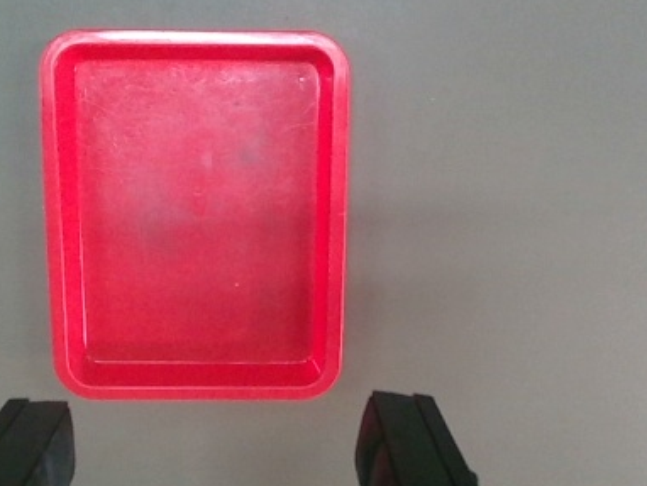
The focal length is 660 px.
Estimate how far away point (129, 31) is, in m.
0.578
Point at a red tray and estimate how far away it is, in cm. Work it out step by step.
Pixel: (197, 144)
Opposite edges: (191, 396), (195, 32)
Apparent size = √((195 - 191)² + (396 - 32)²) = 364 px
Actual size ≈ 32.9 cm
Distance = focal length · actual size / apparent size = 660 · 32.9 / 364 = 59.7 cm
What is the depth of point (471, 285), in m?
0.623
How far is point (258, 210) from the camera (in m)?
0.605
